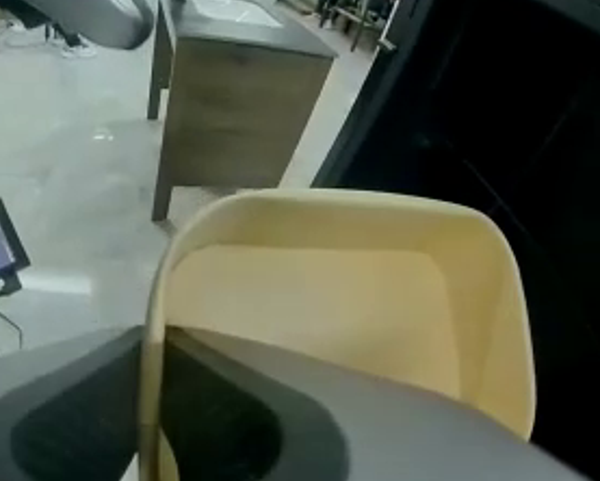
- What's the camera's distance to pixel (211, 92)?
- 854 mm
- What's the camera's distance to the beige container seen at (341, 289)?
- 169 mm
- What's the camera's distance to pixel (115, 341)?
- 92 mm
